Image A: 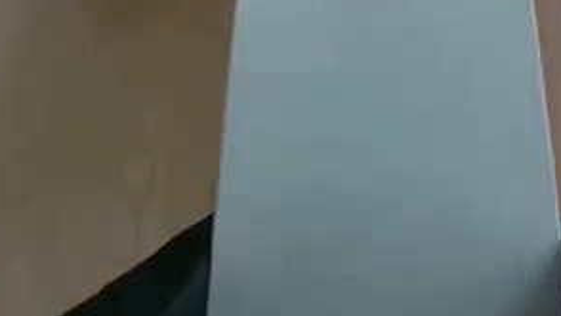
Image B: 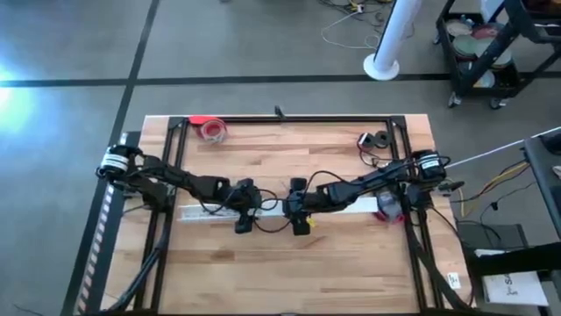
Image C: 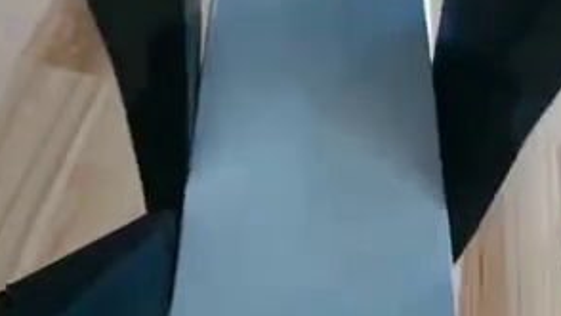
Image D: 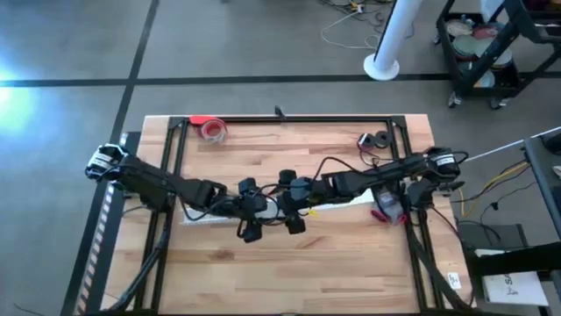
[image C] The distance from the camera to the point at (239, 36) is 12cm.
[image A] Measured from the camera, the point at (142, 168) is 14cm away.
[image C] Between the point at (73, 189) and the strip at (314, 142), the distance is 20cm.
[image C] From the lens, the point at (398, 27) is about 12cm away.
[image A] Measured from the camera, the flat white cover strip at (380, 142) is 8cm away.
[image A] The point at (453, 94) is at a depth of 9cm.
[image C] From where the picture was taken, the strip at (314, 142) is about 11cm away.
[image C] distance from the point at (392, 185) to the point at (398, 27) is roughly 4cm
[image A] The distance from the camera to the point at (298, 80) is 9cm.
